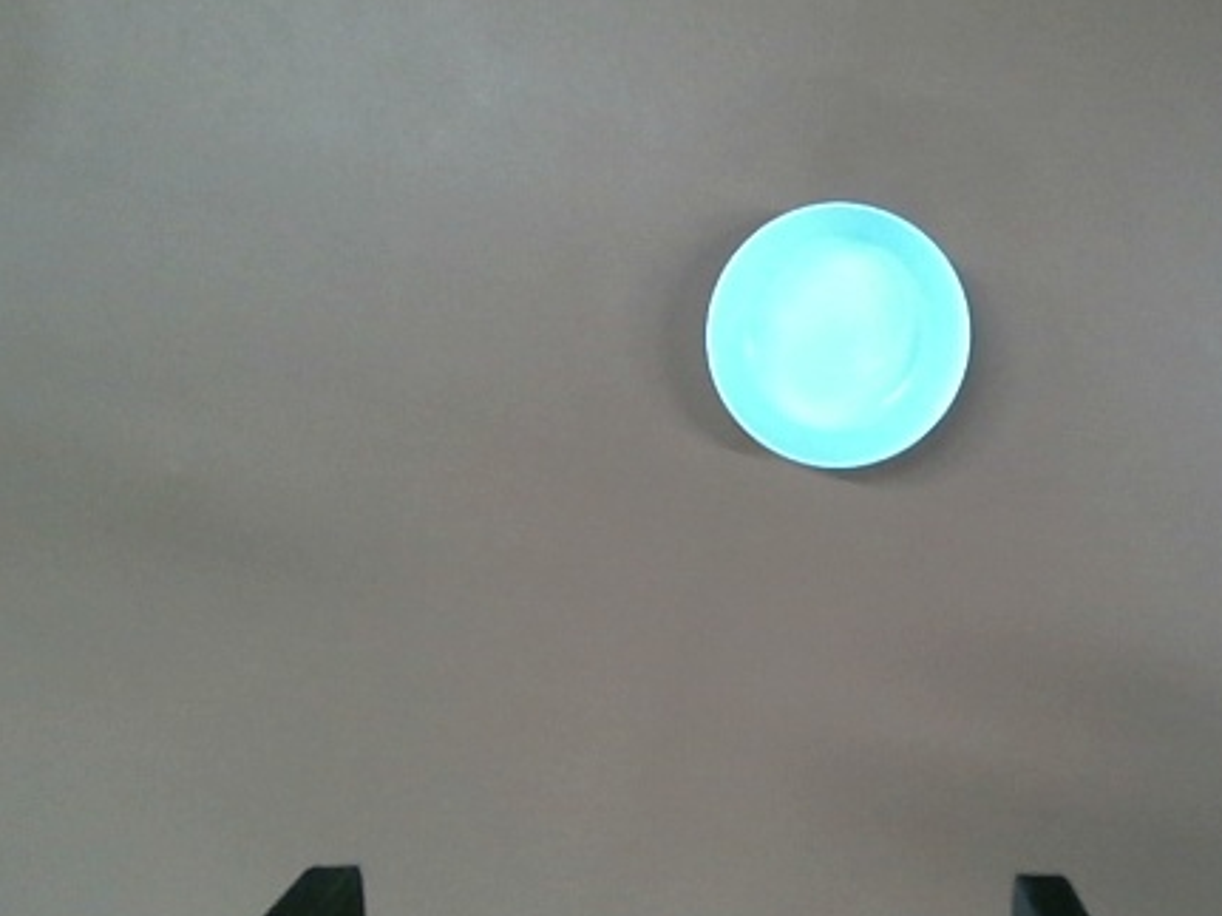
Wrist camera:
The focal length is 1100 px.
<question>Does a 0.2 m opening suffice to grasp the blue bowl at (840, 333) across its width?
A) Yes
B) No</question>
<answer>A</answer>
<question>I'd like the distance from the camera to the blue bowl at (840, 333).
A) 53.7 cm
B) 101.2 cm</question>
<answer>A</answer>
